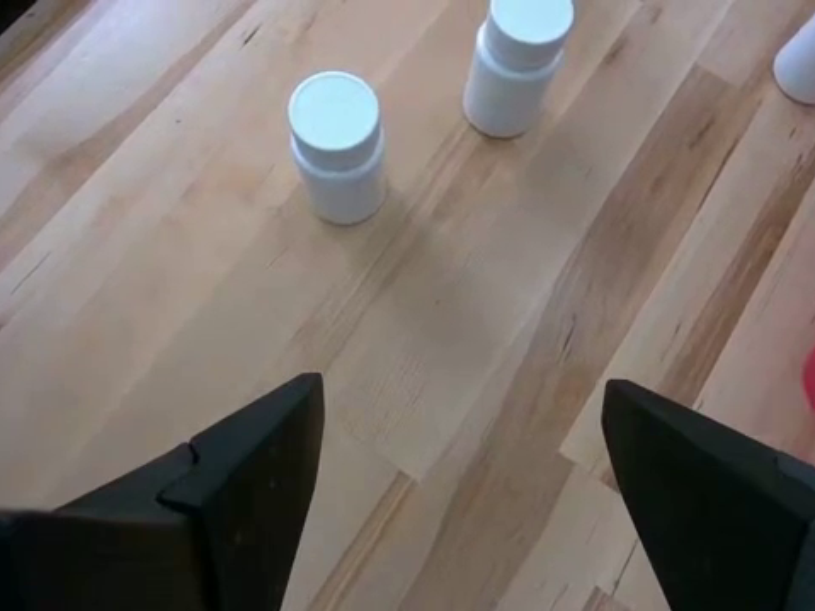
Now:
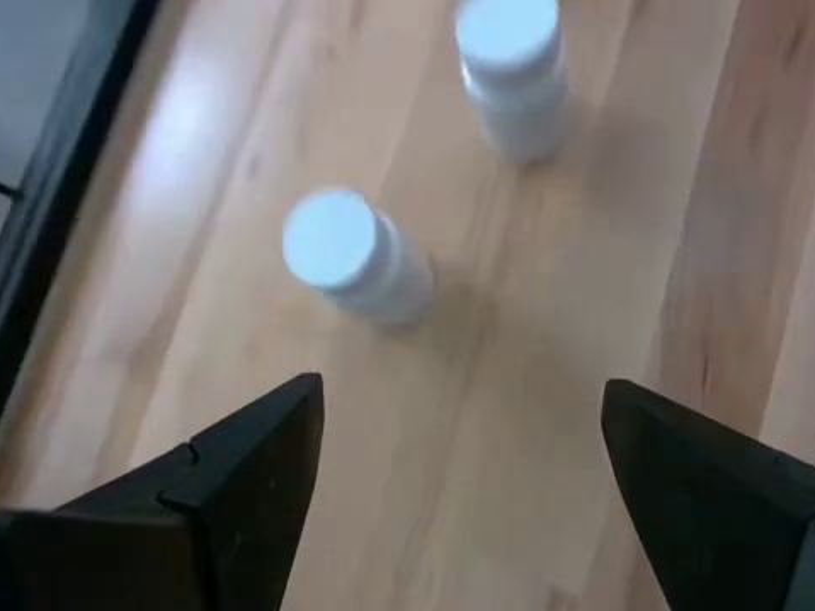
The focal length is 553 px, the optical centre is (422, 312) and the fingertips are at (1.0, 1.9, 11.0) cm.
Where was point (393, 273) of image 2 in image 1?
[366, 168]
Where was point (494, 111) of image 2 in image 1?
[494, 76]
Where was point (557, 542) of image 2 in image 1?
[415, 436]
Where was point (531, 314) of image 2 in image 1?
[454, 254]
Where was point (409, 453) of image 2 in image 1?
[311, 331]
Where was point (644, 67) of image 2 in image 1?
[599, 105]
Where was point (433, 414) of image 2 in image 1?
[343, 306]
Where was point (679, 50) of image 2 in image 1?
[627, 105]
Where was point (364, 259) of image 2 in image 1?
[360, 139]
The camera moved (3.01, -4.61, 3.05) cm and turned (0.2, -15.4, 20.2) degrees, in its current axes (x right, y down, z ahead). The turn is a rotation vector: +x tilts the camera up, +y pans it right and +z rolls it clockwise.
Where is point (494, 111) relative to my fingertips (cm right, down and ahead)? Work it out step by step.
Match in image 1: (494, 76)
Lens distortion: small
With the camera's turn undone = (494, 76) rotated by (-0.2, 15.4, -20.2) degrees = (557, 28)
Parallax in y = 28 − 111 = -83 px
Pixels from centre = 28 − 312 = -284 px
Depth = (focal length × move down − pixels from centre × move ahead) / parallax = (553 × (-4.61) − (-284) × 3.05) / (-83) = (-2549.33 − (-866.2)) / (-83) = -1683.13 / (-83) = 20.3 cm
Right of the camera = (x − centre x) × depth / focal length = (494 − 422) × 20.3 / 553 = 2.6 cm
Down from the camera = (y − centre y) × depth / focal length = (111 − 312) × 20.3 / 553 = -7.4 cm
Offset = (right, down, depth) − fingertips = (2.6, -7.4, 20.3) − (1.0, 1.9, 11.0) = (1.6, -9.3, 9.3) cm
If I closed now, would that point be between the fingertips? no
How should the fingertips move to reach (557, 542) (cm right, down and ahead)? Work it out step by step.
Match in image 1: (415, 436)
Lens distortion: small
With the camera's turn undone = (415, 436) rotated by (-0.2, 15.4, -20.2) degrees = (610, 411)
Parallax in y = 411 − 542 = -131 px
Pixels from centre = 411 − 312 = 99 px
Depth = (focal length × move down − pixels from centre × move ahead) / parallax = (553 × (-4.61) − 99 × 3.05) / (-131) = (-2549.33 − 301.95) / (-131) = -2851.28 / (-131) = 21.8 cm
Right of the camera = (x − centre x) × depth / focal length = (557 − 422) × 21.8 / 553 = 5.3 cm
Down from the camera = (y − centre y) × depth / focal length = (542 − 312) × 21.8 / 553 = 9.1 cm
Offset = (right, down, depth) − fingertips = (5.3, 9.1, 21.8) − (1.0, 1.9, 11.0) = (4.3, 7.2, 10.8) cm
If I closed now, would that point be between the fingertips? no
